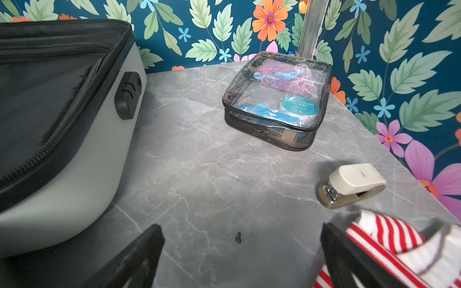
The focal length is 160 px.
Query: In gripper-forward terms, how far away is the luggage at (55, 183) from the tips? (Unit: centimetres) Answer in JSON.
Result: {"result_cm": 3}
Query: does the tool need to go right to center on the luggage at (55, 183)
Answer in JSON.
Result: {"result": false}
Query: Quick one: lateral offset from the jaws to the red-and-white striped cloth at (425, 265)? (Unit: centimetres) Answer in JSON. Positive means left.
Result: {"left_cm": -16}
